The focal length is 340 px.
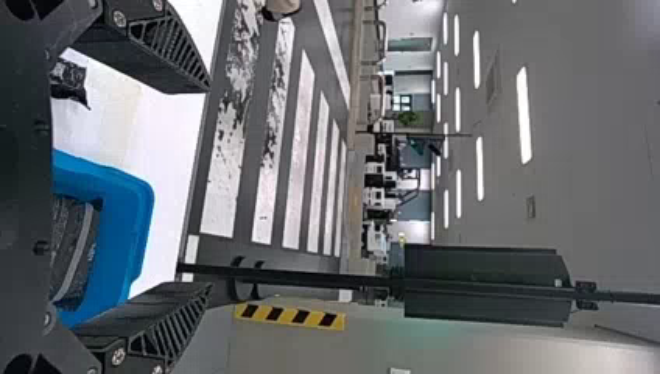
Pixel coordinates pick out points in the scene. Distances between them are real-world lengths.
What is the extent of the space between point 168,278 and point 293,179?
3098 millimetres

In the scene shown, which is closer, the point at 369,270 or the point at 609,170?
the point at 609,170

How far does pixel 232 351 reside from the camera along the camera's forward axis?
233.1 cm

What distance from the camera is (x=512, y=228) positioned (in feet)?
15.656

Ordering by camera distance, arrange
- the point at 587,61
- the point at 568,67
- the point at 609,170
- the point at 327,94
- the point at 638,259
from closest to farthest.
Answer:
the point at 638,259, the point at 609,170, the point at 587,61, the point at 568,67, the point at 327,94

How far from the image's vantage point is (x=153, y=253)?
1.773 feet

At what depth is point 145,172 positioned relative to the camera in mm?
523

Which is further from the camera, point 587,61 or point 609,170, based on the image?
point 587,61

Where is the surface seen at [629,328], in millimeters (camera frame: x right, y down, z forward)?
(2017, 978, 2303)

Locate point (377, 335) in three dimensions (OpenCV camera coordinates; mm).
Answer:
(275, 980, 2195)

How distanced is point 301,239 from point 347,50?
4.541 metres

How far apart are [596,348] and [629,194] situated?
112.3 centimetres

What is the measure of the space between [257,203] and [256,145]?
0.469 meters

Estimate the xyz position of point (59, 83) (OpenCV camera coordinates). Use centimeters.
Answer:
(-29.7, -11.0, 36.2)

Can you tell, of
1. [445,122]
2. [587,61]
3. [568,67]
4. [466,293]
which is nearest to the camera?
[466,293]

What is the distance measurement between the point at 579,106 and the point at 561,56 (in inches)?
30.41

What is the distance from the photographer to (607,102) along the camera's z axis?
8.751 feet

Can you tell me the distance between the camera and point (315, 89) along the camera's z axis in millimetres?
4454

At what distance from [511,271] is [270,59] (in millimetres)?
2468

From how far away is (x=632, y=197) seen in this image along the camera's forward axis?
2.337 metres

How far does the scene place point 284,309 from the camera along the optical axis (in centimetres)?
232.7

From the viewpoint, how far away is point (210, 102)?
6.769 ft

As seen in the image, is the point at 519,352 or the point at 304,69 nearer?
the point at 519,352
